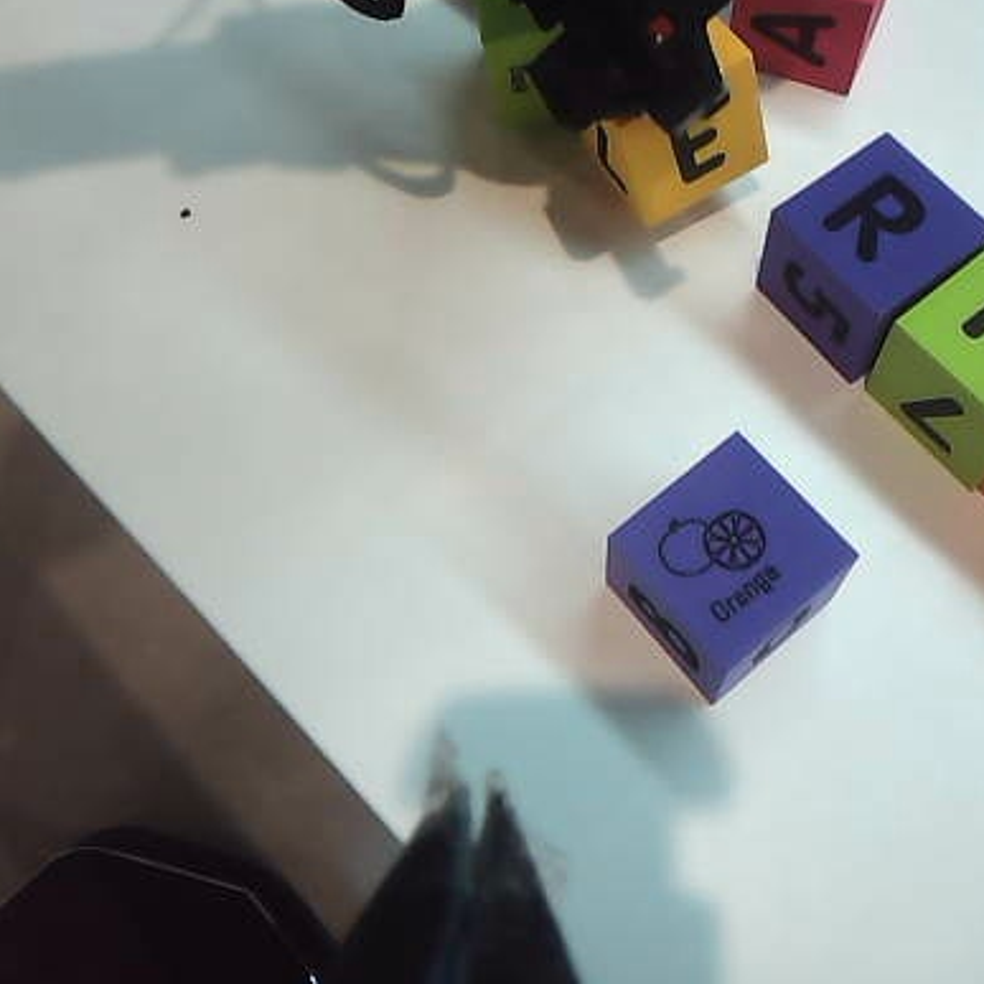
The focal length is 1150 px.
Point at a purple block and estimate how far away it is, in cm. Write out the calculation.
Pixel: (728, 558)
Endpoints: (665, 490), (790, 634)
Span in pixels = √((790 − 665)² + (634 − 490)²) = 191 px
Actual span ≈ 5.3 cm
Depth = focal length × actual span ÷ span in pixels = 1150 × 5.3 ÷ 191 = 31.9 cm
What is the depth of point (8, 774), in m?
1.078
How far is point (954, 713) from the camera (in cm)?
35.4
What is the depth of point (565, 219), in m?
0.435
